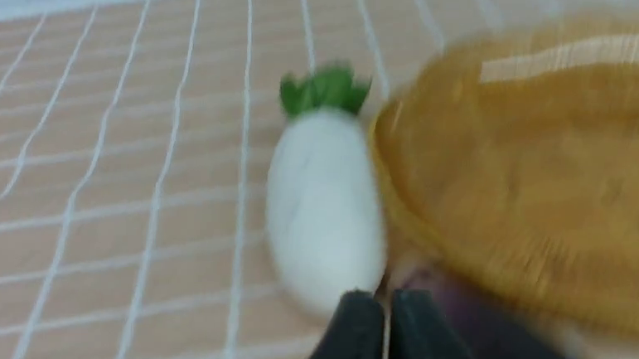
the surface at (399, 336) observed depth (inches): 4
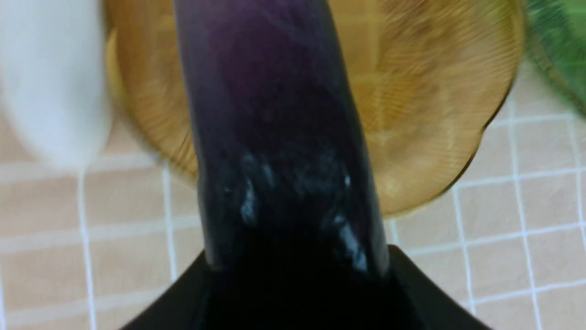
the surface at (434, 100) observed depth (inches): 11
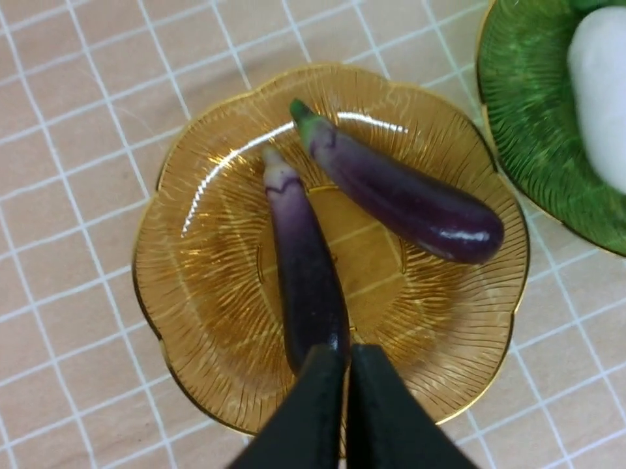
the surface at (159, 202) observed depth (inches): 15
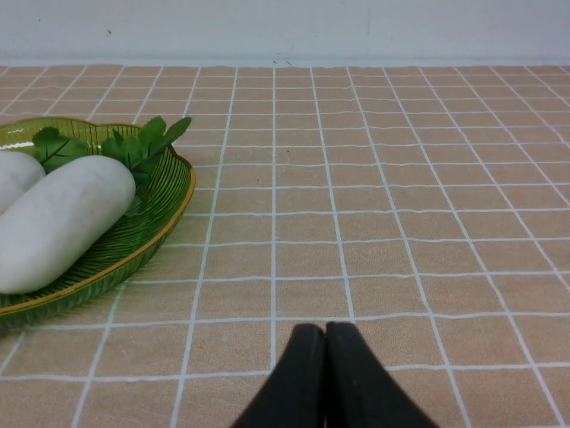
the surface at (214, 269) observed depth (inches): 15
